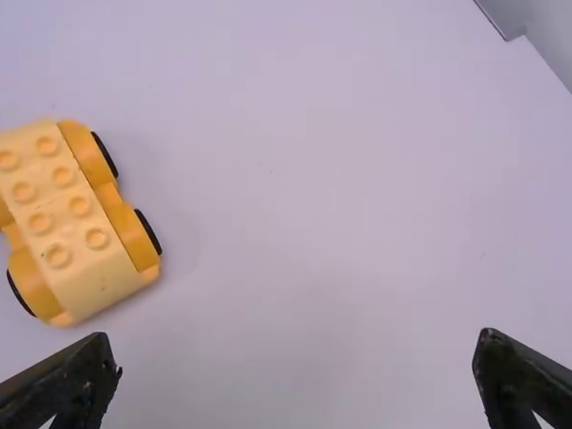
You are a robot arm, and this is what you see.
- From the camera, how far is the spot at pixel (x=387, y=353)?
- About 21.8 cm.
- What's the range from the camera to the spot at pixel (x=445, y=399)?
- About 22.0 cm.
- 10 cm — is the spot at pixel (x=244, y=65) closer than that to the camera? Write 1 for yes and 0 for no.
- 0
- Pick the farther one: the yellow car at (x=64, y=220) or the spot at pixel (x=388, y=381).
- The spot at pixel (x=388, y=381).
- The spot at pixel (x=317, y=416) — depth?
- About 19.7 cm.
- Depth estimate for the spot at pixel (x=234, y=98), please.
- About 24.4 cm.
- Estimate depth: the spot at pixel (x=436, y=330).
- About 23.2 cm.
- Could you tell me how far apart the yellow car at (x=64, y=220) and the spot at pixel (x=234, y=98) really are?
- About 13.2 cm.
